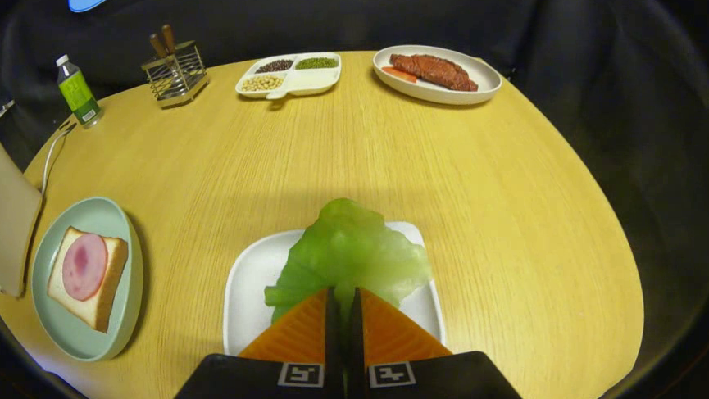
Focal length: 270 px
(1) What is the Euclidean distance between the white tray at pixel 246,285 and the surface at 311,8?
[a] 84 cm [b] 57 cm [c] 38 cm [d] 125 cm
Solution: [b] 57 cm
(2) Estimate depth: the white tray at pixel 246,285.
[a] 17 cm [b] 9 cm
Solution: [a] 17 cm
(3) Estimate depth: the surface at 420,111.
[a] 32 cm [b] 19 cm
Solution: [a] 32 cm
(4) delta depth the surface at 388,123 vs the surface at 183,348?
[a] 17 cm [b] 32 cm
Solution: [a] 17 cm
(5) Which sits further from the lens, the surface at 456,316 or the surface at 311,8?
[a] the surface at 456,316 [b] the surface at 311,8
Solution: [b] the surface at 311,8
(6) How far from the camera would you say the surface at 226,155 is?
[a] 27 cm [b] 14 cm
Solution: [a] 27 cm
